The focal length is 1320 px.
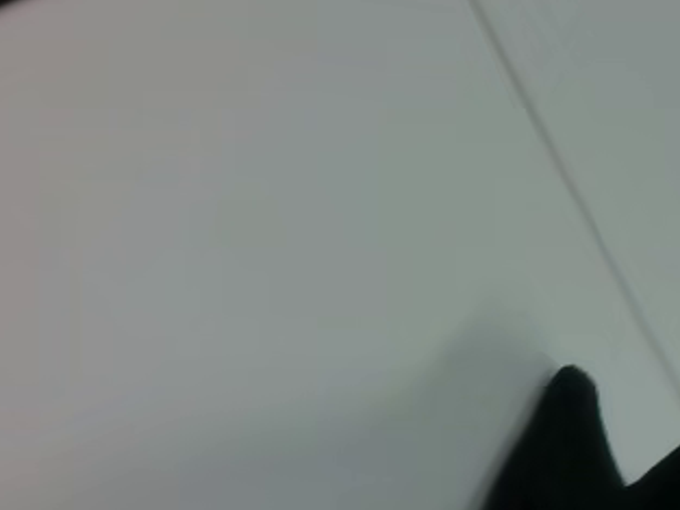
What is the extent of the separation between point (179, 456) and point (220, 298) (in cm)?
3.7

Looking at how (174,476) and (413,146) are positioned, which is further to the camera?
(413,146)

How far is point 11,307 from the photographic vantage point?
0.697 ft

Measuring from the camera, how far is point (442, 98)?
360mm

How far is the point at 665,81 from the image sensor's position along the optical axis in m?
0.52

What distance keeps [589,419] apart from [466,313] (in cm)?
4.8

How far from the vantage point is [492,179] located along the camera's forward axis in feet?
1.21

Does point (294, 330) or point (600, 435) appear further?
point (600, 435)

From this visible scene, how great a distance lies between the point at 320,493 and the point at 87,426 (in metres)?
0.06

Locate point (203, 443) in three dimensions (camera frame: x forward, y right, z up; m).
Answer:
(0.236, -0.024, -0.034)

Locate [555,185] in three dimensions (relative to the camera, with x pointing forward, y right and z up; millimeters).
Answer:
(402, 65, 21)

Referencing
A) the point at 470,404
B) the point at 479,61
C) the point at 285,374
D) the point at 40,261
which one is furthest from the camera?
the point at 479,61

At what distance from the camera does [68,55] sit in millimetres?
246

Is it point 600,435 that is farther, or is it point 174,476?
point 600,435

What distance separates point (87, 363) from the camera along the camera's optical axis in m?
0.22

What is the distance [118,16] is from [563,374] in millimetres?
161

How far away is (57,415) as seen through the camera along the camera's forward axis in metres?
0.21

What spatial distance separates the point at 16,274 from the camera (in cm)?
21.6

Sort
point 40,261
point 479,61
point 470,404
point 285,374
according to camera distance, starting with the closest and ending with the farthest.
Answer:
point 40,261 < point 285,374 < point 470,404 < point 479,61

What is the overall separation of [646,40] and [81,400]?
1.183 feet

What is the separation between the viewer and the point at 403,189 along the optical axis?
32.6cm

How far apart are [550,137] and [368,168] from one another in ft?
0.36

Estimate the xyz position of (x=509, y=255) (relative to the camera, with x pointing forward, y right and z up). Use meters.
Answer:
(0.360, 0.046, 0.000)
